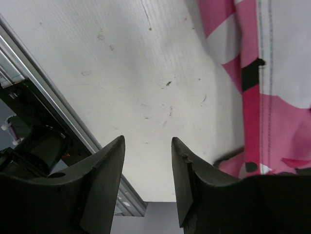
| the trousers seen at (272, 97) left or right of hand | right |
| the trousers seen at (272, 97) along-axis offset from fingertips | 3 cm |
